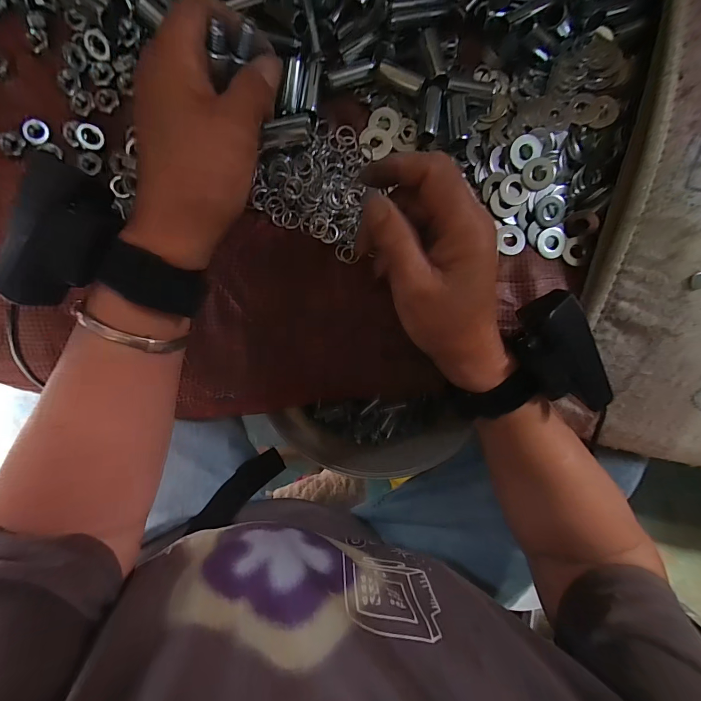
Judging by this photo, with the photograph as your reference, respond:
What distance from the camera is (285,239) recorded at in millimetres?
260

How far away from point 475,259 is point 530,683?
0.739 ft

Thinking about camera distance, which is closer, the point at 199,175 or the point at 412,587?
the point at 199,175

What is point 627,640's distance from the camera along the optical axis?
0.205 metres

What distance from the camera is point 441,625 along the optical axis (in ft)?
0.700

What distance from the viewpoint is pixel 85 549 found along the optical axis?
7.73 inches

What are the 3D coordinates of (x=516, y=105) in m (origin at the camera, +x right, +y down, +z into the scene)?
(0.116, -0.171, 0.252)

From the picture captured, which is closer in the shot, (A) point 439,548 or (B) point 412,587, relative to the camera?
(B) point 412,587

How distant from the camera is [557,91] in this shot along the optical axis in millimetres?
250

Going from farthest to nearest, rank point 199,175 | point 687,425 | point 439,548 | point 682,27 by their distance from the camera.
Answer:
point 439,548 > point 687,425 > point 682,27 > point 199,175

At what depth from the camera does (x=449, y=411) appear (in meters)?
0.468

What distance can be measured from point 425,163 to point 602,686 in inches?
11.45

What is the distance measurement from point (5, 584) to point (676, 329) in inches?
15.44

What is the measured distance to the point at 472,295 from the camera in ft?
0.614

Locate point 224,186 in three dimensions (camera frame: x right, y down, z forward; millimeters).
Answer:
(-63, -82, 179)

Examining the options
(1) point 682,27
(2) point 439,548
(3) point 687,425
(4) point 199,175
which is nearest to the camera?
(4) point 199,175

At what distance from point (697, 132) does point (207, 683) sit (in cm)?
39.8

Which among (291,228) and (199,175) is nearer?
(199,175)

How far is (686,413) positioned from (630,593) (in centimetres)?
12.8

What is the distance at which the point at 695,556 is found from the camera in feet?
2.447

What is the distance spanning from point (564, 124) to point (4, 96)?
385 millimetres

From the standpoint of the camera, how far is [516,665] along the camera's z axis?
0.656ft

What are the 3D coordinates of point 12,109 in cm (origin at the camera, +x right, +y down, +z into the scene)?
(-23.4, -16.6, 24.9)
